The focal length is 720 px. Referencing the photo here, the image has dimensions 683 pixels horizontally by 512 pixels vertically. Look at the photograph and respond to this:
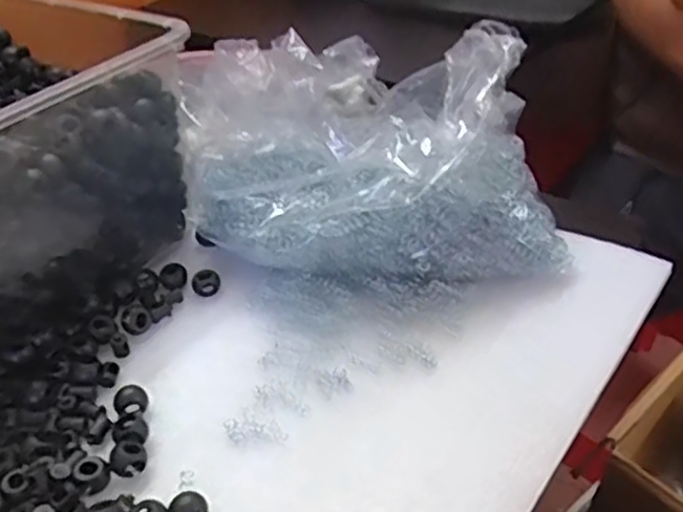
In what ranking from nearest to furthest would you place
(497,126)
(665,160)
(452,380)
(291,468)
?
(291,468) < (452,380) < (497,126) < (665,160)

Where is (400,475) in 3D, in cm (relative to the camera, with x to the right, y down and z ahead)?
(2.8, 10.4, 34.0)

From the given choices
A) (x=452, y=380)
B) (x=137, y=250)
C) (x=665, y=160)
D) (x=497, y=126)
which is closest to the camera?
(x=452, y=380)

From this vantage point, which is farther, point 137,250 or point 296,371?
point 137,250

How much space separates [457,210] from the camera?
0.41 metres

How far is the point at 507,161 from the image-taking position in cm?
43.1

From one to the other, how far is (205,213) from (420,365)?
0.551 ft

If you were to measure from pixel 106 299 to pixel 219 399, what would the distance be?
10.8cm

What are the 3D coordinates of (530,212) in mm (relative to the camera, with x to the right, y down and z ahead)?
(111, -26, 422)

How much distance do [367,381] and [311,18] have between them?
0.57 m

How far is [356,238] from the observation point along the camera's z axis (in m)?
0.41

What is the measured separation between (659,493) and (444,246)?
268mm

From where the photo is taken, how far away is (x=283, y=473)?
1.117ft

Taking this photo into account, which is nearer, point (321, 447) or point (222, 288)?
point (321, 447)

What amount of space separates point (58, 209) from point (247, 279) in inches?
4.71

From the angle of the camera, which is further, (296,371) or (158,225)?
(158,225)

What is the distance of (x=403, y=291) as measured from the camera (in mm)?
426

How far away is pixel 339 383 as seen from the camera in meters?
0.38

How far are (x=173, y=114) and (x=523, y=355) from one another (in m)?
0.25

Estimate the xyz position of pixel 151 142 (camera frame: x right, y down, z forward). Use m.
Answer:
(-0.115, -0.069, 0.436)

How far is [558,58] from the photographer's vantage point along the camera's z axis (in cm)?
82.6

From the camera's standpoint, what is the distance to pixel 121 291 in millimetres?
446

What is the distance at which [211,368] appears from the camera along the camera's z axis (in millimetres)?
402
